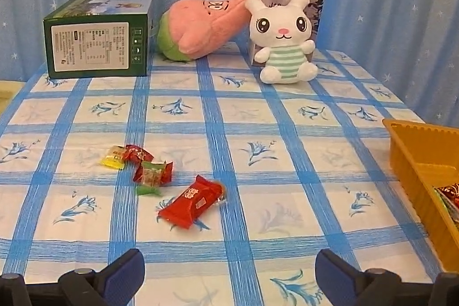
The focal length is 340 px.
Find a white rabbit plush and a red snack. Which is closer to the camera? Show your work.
White rabbit plush: pixel (277, 29), depth: about 58.6 cm
Red snack: pixel (190, 204), depth: about 34.8 cm
Depths: 34.8 < 58.6
Closer: red snack
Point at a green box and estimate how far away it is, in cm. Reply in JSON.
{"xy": [96, 35], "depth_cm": 54.0}
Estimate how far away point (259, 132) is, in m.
0.508
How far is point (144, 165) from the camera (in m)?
0.384
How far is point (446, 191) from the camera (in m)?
0.438
